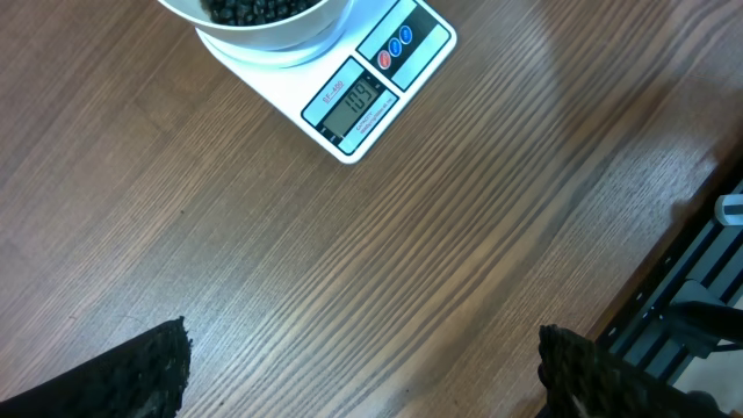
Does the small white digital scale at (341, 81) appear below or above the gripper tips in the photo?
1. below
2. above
2.

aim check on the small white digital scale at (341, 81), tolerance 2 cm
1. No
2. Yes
1.

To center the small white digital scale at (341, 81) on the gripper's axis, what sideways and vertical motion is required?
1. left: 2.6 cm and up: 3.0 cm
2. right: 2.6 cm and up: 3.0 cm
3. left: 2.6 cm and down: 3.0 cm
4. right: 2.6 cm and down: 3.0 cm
1.

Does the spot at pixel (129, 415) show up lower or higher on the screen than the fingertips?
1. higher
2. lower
2.

